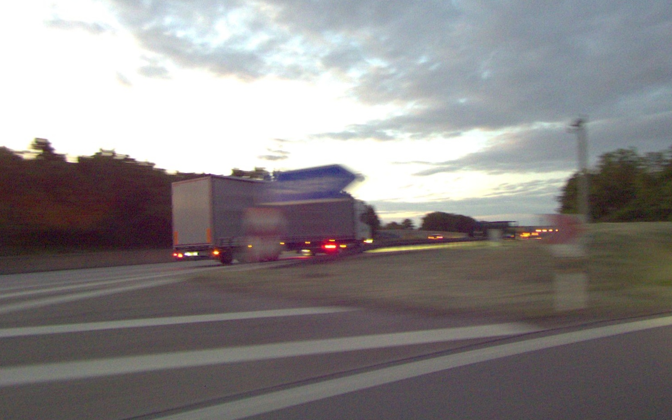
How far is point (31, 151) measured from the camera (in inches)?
1998

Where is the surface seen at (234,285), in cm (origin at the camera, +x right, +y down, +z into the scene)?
(-230, 165, 986)

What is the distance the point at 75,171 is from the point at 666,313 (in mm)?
60075

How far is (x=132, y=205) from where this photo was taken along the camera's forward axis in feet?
192

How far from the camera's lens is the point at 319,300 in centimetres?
793

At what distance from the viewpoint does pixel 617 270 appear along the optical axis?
11.8m

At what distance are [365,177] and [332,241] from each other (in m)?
18.9

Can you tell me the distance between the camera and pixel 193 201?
18.0m

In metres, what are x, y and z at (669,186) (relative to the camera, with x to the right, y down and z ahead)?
(51.70, -3.52, 70.47)

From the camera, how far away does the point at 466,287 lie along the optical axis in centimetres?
1031

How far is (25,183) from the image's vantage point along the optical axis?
1964 inches

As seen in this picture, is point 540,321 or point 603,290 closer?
point 540,321

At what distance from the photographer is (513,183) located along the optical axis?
319 inches

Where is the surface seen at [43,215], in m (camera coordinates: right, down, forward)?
(-33.59, 0.63, 49.59)

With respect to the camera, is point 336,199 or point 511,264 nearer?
point 336,199

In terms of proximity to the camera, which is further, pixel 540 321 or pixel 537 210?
pixel 537 210

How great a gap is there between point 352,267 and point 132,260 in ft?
61.0

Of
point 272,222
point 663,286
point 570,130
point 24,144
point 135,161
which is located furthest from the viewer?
point 135,161

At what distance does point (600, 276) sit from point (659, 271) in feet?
7.85

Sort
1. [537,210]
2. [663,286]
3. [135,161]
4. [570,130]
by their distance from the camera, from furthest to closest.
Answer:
[135,161], [570,130], [663,286], [537,210]

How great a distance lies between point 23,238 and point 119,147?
2560 cm

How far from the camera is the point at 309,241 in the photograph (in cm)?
2603

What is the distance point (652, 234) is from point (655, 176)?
255ft
